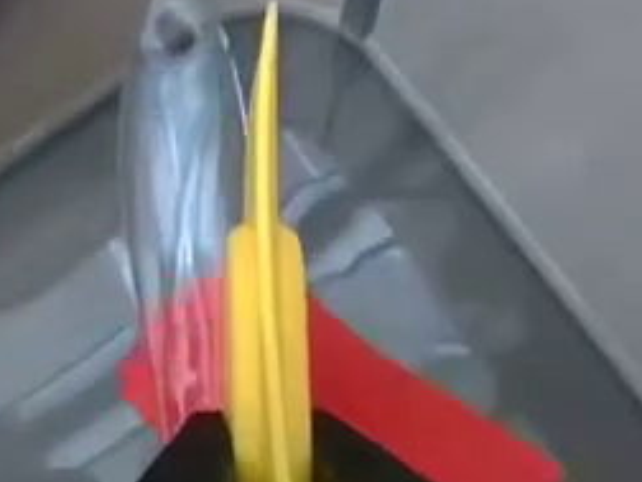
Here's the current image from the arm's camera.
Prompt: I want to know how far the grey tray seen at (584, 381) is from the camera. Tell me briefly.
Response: It's roughly 13.0 centimeters from the lens.

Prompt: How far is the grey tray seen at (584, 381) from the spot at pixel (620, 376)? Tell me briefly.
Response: 0.5 centimeters

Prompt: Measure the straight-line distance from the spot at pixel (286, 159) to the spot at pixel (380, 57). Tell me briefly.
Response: About 2.3 centimeters apart.

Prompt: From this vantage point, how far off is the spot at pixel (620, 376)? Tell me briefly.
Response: I'd say 13.1 centimeters.

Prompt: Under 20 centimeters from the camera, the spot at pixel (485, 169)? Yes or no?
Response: Yes

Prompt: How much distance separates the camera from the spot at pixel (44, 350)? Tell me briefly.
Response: Estimated at 12.6 centimeters.

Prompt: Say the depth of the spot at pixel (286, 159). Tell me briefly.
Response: It's roughly 13.2 centimeters from the lens.

